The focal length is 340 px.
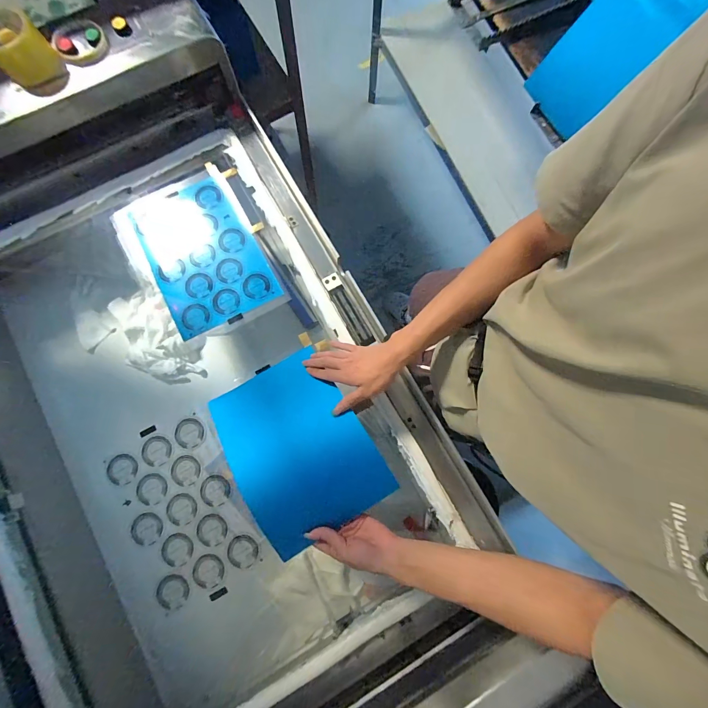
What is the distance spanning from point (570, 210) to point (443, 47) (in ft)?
5.543

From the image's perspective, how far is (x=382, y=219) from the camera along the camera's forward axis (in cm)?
161.0

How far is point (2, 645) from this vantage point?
56.4 centimetres

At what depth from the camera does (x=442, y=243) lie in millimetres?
1594

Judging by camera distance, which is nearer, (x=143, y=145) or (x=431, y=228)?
(x=143, y=145)

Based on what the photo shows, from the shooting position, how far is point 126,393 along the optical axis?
0.792 m

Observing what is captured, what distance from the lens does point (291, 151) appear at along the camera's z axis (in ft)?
5.326

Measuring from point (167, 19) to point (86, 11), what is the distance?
0.144 metres

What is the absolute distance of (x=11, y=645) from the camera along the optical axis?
57.2 centimetres

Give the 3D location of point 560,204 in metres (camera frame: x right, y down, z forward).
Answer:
(0.200, -0.144, 0.325)

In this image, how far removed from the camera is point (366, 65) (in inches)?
70.41

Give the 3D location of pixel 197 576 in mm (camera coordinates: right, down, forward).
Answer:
(-270, 382, 580)

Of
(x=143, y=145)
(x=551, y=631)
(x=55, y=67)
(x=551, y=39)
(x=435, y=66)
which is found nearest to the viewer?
(x=551, y=631)

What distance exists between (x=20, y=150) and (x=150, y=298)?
33.6 centimetres

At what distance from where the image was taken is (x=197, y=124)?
74.0 cm

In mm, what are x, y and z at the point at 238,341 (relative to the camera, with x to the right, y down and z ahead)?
(-287, -30, 838)

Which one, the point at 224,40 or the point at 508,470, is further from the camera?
the point at 224,40

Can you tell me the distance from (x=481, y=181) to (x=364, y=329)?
4.658ft

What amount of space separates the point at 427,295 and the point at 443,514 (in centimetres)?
56.0

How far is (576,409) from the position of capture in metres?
0.274

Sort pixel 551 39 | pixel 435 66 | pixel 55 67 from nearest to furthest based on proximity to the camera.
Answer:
pixel 55 67 → pixel 551 39 → pixel 435 66

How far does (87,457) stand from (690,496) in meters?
0.990

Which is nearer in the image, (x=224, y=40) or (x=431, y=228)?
(x=224, y=40)
